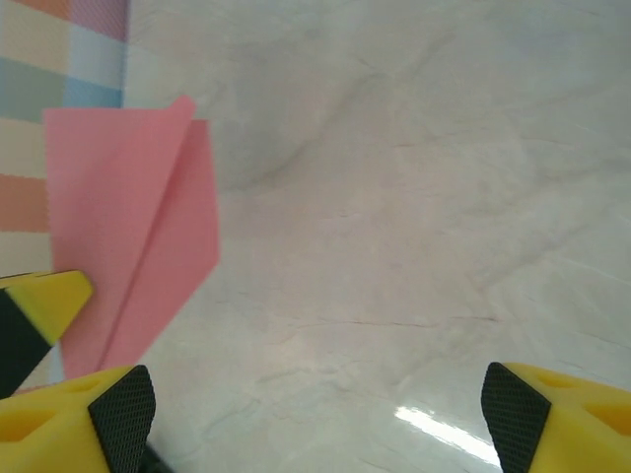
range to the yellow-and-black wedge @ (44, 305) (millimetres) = 192
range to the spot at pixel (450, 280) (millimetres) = 236
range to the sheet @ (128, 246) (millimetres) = 227
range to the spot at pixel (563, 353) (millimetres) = 193
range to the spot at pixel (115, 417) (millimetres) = 79
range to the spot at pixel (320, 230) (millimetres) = 314
